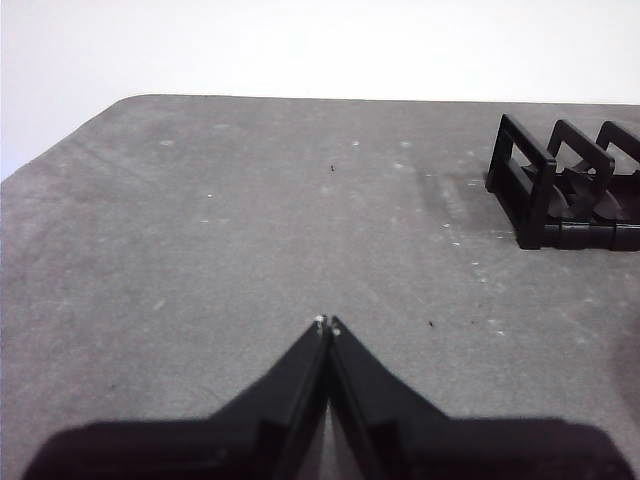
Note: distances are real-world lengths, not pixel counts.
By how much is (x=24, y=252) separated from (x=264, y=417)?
0.375 m

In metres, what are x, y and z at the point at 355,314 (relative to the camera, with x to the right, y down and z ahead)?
(0.019, 0.051, 0.314)

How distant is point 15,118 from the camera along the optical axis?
29.72 inches

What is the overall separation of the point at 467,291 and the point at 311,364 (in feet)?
0.853

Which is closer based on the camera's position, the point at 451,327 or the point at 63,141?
the point at 451,327

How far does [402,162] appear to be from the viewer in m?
0.534

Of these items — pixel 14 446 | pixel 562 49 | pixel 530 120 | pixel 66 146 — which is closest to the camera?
pixel 14 446

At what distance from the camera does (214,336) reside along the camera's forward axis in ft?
0.966

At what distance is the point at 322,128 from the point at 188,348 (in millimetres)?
416

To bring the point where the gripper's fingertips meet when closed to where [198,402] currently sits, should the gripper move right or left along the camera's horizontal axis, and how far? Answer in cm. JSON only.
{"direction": "left", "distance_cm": 7.1}

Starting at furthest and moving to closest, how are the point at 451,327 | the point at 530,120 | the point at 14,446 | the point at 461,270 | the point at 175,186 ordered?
the point at 530,120, the point at 175,186, the point at 461,270, the point at 451,327, the point at 14,446

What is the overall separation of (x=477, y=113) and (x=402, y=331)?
0.494m

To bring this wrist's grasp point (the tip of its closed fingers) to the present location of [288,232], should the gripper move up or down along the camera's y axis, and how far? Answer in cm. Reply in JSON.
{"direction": "up", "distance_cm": 3.4}

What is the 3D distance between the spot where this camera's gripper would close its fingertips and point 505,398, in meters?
0.172

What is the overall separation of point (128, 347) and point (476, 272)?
254mm

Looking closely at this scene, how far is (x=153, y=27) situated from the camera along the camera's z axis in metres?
0.696

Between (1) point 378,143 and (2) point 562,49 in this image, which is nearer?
(1) point 378,143

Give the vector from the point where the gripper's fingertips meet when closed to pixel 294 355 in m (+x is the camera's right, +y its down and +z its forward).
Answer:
(-0.007, 0.000, -0.028)

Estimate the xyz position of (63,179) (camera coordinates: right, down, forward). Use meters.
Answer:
(-0.280, -0.065, 0.484)

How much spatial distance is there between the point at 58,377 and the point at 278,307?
0.450 ft

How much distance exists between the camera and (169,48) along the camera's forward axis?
0.712 m

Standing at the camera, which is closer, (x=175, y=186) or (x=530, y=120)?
(x=175, y=186)

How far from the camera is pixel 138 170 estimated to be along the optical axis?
1.657 ft

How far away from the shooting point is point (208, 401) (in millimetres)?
254

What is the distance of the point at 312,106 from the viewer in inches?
28.05

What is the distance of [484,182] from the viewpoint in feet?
1.606

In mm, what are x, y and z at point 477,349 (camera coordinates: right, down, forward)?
(95, 69, 288)
